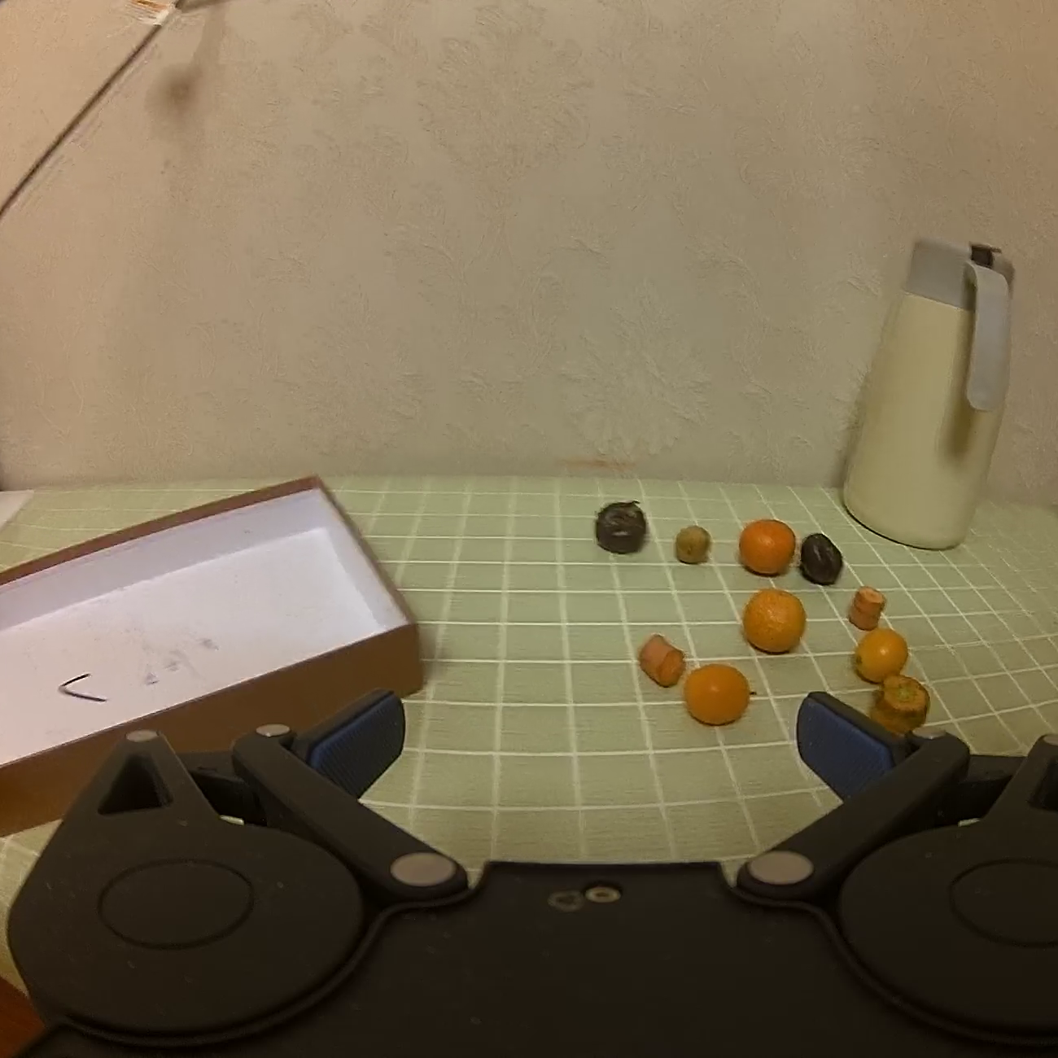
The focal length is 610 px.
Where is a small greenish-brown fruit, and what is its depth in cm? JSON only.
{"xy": [692, 541], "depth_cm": 42.6}
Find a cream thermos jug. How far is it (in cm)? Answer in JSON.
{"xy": [937, 383], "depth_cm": 41.9}
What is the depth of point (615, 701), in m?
0.315
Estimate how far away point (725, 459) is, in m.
0.580
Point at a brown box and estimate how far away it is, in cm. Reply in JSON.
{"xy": [222, 618], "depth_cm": 33.2}
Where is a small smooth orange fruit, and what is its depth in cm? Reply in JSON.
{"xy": [774, 618], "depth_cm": 34.4}
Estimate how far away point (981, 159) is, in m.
0.431
